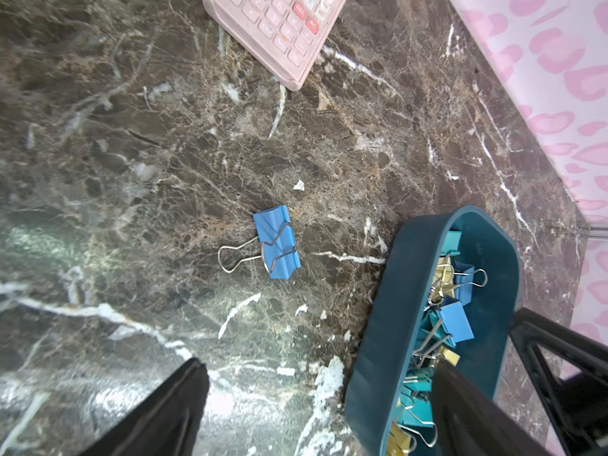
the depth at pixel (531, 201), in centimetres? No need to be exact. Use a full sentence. Measured from the camera, pixel (531, 201) is 43 cm away.
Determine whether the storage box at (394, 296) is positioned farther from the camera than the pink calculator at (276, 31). yep
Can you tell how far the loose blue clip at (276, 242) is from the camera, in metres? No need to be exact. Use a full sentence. The z-distance from the camera to the loose blue clip at (276, 242) is 0.19 m.
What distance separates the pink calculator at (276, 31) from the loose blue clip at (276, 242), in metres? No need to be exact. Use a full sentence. The vector from the pink calculator at (276, 31) to the loose blue clip at (276, 242) has a length of 0.15 m.
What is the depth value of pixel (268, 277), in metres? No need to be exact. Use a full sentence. The depth of pixel (268, 277) is 0.21 m.
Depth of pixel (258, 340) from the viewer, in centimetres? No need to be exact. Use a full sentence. The depth of pixel (258, 340) is 21 cm.
